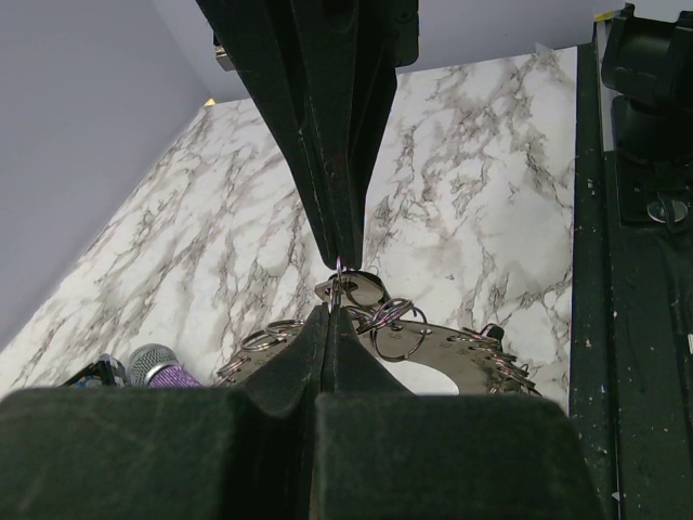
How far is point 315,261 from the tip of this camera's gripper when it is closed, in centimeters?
34.9

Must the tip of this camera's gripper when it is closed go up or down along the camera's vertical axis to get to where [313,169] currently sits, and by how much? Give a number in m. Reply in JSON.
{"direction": "up", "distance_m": 0.048}

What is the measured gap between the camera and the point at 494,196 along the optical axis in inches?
18.43

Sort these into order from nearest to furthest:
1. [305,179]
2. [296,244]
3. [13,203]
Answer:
1. [305,179]
2. [296,244]
3. [13,203]

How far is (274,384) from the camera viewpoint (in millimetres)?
83

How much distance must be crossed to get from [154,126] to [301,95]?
0.814 meters

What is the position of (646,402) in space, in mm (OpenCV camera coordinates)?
(214, 99, 301)

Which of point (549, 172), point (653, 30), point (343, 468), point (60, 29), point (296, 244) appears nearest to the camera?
point (343, 468)

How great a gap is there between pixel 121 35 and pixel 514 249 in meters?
0.761

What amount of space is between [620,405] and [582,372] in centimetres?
3.6

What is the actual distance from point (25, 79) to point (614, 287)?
796 mm

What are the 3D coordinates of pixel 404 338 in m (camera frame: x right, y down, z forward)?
(0.020, 0.027, 0.156)

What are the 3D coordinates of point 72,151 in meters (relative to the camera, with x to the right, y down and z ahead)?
(-0.446, -0.183, 0.675)

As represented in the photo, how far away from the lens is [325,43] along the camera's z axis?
109mm

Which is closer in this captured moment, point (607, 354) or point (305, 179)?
point (305, 179)

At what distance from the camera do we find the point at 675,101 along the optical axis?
13.25 inches

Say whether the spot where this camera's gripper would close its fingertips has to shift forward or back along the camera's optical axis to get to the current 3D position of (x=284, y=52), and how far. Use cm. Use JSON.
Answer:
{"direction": "back", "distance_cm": 3.7}

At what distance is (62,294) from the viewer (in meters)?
0.631

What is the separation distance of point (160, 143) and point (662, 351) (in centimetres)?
85.2

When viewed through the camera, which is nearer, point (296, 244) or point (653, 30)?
point (653, 30)

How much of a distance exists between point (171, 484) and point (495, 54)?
786mm

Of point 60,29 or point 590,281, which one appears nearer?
point 590,281

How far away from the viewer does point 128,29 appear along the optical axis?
75.2cm

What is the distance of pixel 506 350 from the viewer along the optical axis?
35.6 cm

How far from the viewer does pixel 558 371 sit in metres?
0.332

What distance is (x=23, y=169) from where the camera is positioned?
0.613 m

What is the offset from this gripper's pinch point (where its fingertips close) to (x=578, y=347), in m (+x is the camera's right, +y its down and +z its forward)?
(0.196, 0.049, 0.198)
